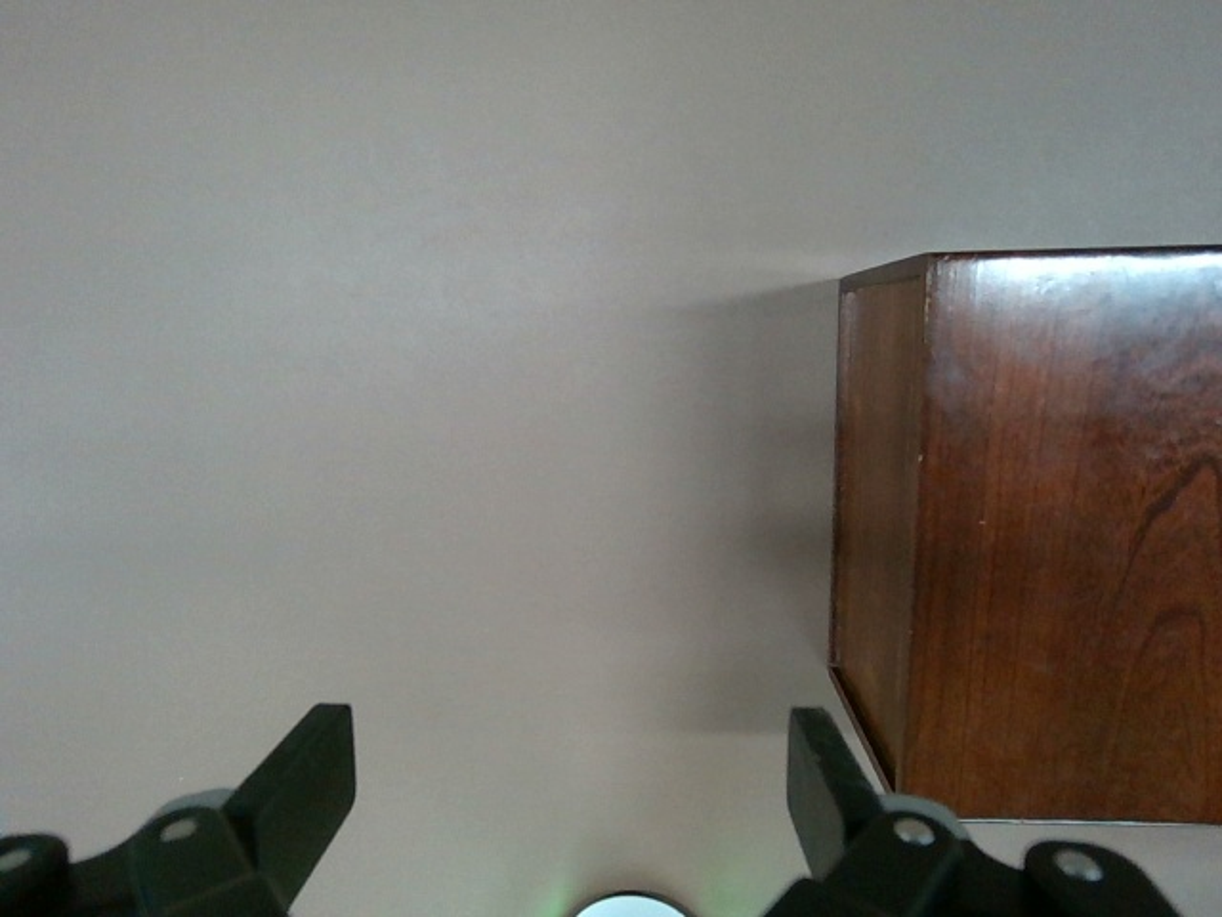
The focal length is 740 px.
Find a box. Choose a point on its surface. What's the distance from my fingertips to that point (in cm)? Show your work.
Where the fingertips would meet: pixel (570, 746), depth ≈ 16.4 cm
Box: pixel (1041, 537), depth ≈ 42.2 cm
Ahead = object depth - fingertip depth = 42.2 - 16.4 = 25.8 cm
Right of the fingertips ≈ 25.4 cm
Down from the fingertips ≈ -2.2 cm
Straight-line distance = √(ahead² + right² + down²) = √(25.8² + 25.4² + (-2.2)²) = 36.3 cm
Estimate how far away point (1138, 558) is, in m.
0.420
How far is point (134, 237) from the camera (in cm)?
63.5
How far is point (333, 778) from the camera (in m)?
0.141
